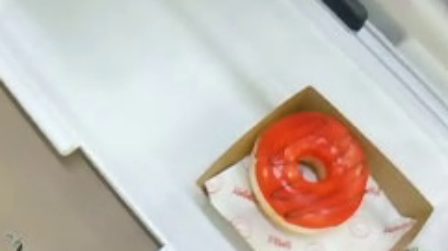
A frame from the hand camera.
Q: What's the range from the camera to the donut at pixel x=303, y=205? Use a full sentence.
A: The depth of the donut at pixel x=303, y=205 is 48.5 centimetres.
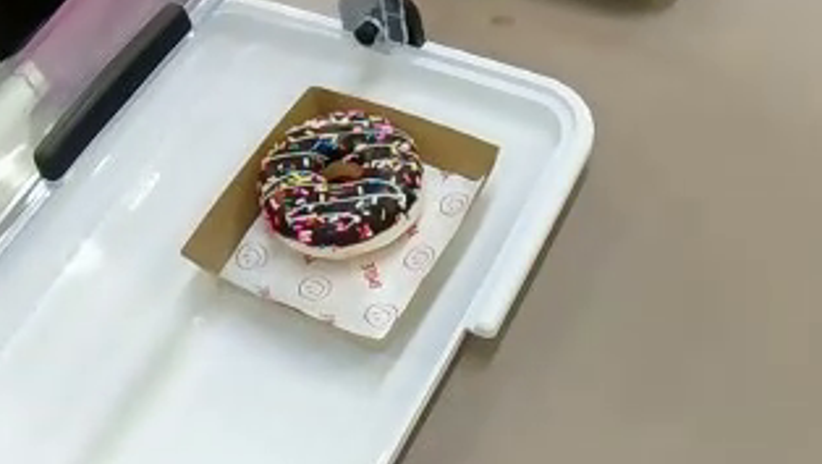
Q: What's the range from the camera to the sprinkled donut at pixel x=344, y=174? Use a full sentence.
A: The depth of the sprinkled donut at pixel x=344, y=174 is 52.2 centimetres.
